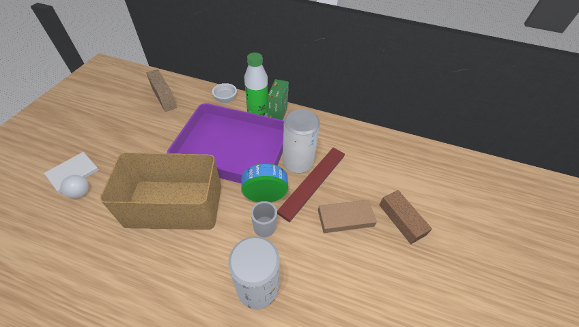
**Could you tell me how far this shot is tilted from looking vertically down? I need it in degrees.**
38°

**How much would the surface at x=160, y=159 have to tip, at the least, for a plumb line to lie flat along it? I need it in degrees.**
0°

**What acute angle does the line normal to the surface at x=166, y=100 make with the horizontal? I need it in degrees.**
0°

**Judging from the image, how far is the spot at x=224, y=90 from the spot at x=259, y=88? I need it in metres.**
0.171 m

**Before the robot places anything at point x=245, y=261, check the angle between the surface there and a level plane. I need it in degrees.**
0°

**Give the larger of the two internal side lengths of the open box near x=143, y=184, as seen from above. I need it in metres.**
0.161 m

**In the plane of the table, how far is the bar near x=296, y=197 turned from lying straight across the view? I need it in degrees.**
54°

